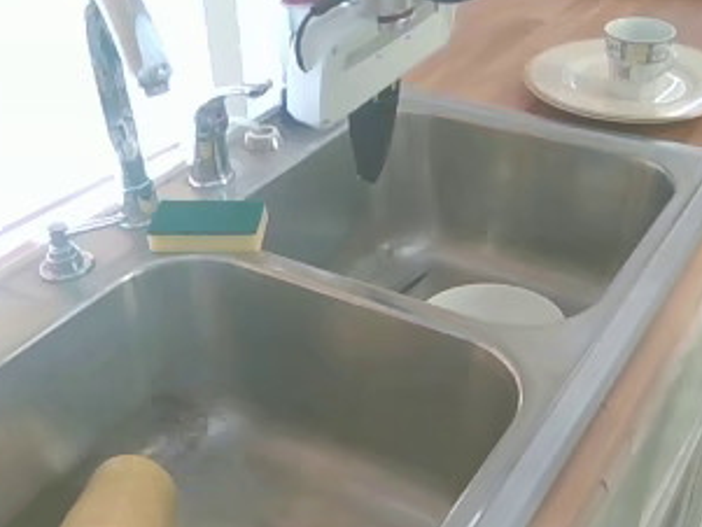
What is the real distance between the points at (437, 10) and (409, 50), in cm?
4.8
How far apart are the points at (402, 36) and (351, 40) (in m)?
0.077
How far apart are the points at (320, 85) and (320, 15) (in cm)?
5.0
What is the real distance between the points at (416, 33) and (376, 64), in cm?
5.9
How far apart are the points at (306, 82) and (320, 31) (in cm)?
3.9
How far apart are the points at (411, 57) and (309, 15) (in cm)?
14.2
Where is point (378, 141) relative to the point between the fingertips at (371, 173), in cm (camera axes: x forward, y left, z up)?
-3.5, -0.6, 2.5
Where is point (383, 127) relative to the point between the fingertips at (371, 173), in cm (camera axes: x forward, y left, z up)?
-3.7, -1.0, 3.7
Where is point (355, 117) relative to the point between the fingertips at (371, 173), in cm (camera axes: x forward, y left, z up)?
-5.2, 1.4, 4.2
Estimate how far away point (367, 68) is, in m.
0.726
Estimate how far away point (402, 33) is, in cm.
75.2
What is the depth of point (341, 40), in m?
0.679
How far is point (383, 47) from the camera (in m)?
0.735
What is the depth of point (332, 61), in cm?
67.9
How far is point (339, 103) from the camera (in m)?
0.710
